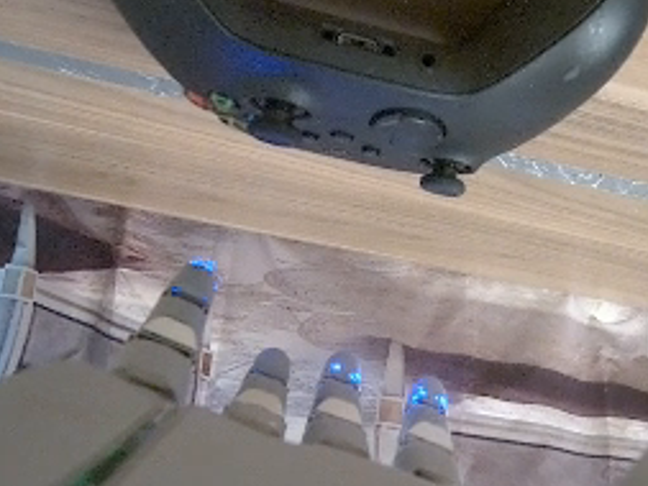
pixel 303,193 depth estimate	423 mm
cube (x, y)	not visible
dark gamepad pixel	362,83
